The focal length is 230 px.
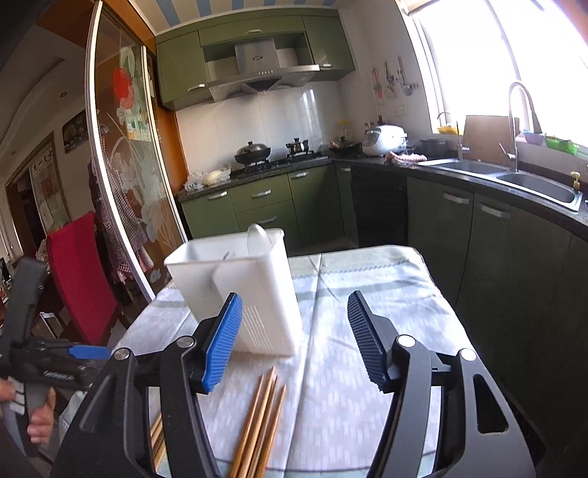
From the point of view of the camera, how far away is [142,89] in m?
1.059

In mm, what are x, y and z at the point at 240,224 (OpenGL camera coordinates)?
(-412, 144, -1783)

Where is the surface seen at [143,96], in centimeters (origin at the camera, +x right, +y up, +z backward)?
(-105.6, 103.8, -108.5)

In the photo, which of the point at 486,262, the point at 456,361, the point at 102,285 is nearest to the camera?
the point at 456,361

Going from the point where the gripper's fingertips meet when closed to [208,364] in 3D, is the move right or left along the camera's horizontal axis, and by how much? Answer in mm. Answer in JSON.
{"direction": "left", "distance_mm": 32}

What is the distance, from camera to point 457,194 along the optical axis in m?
0.655

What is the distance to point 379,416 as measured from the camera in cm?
16.9

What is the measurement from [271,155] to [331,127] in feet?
2.353

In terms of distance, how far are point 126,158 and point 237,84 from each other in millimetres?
1158

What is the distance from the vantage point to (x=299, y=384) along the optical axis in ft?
0.756

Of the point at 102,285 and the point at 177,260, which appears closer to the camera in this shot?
the point at 177,260

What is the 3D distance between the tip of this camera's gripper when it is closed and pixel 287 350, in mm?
170

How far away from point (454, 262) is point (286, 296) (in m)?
0.850

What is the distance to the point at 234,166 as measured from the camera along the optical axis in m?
2.074

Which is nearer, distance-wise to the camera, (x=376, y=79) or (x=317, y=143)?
(x=376, y=79)

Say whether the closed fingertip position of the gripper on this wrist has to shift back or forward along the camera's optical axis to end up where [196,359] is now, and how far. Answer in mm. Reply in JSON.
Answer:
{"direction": "back", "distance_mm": 56}

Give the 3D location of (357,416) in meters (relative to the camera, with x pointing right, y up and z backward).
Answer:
(0.067, -0.180, -0.177)

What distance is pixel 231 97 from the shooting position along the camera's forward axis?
1.830m

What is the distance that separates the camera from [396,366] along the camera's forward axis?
67mm

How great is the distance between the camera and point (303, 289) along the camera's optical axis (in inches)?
15.88

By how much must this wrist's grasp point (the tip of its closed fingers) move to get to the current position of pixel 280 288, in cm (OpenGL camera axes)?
(-1.3, -1.0, -9.8)

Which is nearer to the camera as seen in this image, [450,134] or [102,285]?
[102,285]

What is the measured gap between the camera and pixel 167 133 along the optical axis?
1.613 m

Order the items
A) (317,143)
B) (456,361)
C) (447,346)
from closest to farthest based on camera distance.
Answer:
1. (456,361)
2. (447,346)
3. (317,143)

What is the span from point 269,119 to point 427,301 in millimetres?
2196

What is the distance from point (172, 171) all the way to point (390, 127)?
170.6 cm

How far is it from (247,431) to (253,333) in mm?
123
